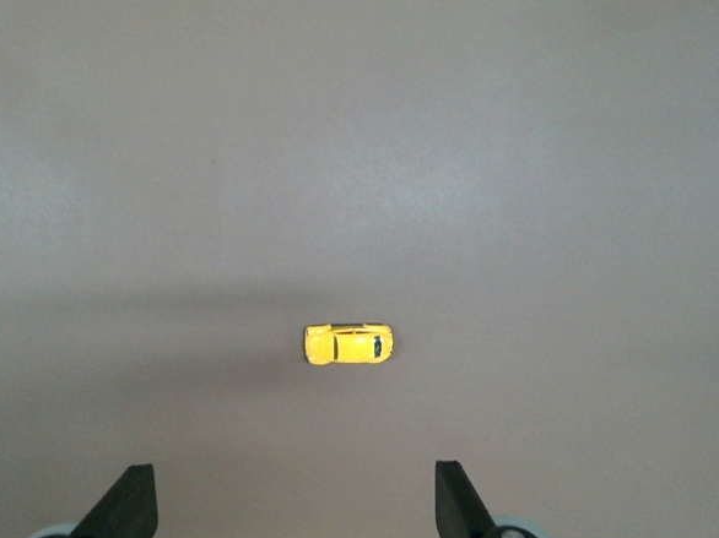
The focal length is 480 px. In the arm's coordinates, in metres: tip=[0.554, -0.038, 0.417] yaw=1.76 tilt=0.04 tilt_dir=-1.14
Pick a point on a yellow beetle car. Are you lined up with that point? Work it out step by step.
Yellow beetle car: at (349, 346)
Going straight down, the gripper lands at: (331, 301)
Error right in the image ≈ 0.021 m
Error up in the image ≈ -0.050 m
Image right, in the arm's axes = (cos(yaw), sin(yaw)) = (cos(1.76), sin(1.76)) = (-0.188, 0.982)
Image up, in the arm's axes = (-sin(yaw), cos(yaw)) = (-0.982, -0.188)
Move = error right · image right + error up · image up = 0.021 · (-0.188, 0.982) + (-0.050) · (-0.982, -0.188) = (0.045, 0.030) m
Goal = tip + move = (0.554, -0.038) + (0.045, 0.030) = (0.599, -0.008) m
Distance to move = √(0.045² + 0.030²) = 0.054 m
Lined up (within 0.02 m)? 0.054 ≥ 0.02, so no
